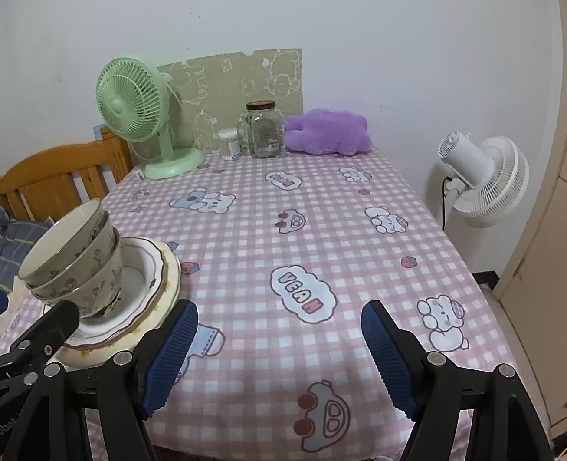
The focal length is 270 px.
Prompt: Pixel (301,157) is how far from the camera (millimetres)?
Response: It's about 647 millimetres away.

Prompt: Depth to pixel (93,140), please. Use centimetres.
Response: Its depth is about 68.8 centimetres.

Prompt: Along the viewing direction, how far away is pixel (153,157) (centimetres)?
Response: It's 75.2 centimetres away.

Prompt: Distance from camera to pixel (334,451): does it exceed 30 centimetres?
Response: No.

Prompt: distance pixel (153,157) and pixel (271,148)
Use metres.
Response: Estimated: 0.394 metres.

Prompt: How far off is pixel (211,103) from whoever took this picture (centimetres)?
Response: Roughly 66.8 centimetres from the viewpoint.

